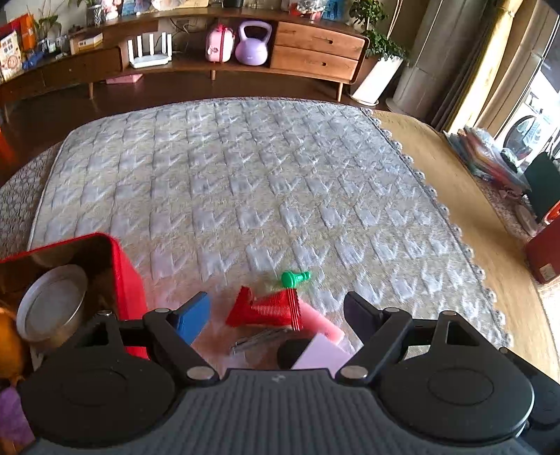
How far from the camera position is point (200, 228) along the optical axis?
24.0 centimetres

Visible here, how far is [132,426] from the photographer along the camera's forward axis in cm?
3.7

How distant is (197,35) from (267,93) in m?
0.632

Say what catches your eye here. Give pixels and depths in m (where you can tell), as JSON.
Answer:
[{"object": "pink tube", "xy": [324, 324], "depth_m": 0.193}, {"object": "round metal tin", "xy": [53, 308]}, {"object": "green peg", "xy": [294, 277], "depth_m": 0.217}, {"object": "pale pink box", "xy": [320, 355], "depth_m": 0.171}, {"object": "red tin", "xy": [128, 294], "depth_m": 0.145}, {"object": "long wooden sideboard", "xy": [242, 68], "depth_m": 1.222}]

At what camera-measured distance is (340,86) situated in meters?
1.392

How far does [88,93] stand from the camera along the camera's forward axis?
3.870 ft

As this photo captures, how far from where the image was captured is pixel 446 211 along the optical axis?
0.322 m

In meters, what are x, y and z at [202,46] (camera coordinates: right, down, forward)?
(-0.469, -1.176, 1.289)

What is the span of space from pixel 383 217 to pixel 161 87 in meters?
1.544

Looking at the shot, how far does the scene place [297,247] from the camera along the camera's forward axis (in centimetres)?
24.7

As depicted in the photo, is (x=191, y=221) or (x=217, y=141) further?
(x=217, y=141)

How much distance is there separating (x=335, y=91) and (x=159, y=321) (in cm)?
173.3

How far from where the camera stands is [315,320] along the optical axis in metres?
0.194

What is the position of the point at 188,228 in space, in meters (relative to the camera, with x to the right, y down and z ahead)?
(-0.083, -0.004, 0.238)

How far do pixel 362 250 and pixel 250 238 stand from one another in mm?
114

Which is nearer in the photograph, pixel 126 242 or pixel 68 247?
pixel 68 247

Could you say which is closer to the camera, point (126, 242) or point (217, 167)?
point (126, 242)

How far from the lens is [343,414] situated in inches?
1.74
